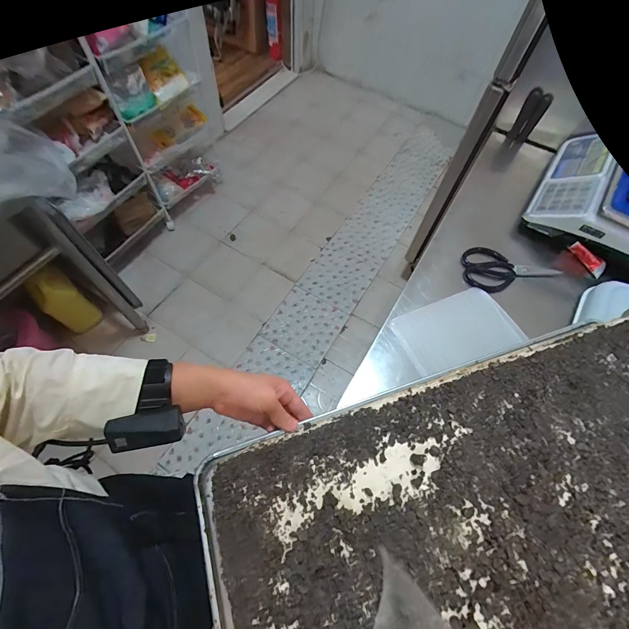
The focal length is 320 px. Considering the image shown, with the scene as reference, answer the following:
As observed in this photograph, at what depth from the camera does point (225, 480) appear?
29.0 centimetres

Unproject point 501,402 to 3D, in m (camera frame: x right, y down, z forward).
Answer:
(0.199, 0.094, 0.340)

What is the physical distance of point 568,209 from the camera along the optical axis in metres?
0.62

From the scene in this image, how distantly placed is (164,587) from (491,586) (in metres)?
0.30

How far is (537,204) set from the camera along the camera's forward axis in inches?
25.83

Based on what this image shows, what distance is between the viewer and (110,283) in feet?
3.82

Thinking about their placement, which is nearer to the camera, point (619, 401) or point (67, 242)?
point (619, 401)

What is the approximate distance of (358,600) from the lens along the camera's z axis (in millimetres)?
259

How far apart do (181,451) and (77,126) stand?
111.7cm

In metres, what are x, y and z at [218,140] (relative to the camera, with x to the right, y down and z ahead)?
(-0.580, -1.051, 1.926)

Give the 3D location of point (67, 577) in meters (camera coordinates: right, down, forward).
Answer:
(-0.158, 0.168, 0.204)

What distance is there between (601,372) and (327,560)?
35.5cm

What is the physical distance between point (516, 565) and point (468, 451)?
93 millimetres

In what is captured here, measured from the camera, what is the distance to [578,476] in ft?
1.01

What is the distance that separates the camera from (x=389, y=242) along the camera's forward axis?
1.66 metres

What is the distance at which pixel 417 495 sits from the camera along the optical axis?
0.30 m

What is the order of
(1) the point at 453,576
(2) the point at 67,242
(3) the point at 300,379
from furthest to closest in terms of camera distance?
(3) the point at 300,379
(2) the point at 67,242
(1) the point at 453,576

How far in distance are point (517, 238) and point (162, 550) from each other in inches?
32.03

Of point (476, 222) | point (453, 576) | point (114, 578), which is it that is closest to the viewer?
point (114, 578)

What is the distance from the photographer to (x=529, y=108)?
0.78 metres

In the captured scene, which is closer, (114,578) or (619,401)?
(114,578)

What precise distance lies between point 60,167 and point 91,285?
0.57 metres

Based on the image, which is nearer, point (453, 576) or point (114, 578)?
point (114, 578)
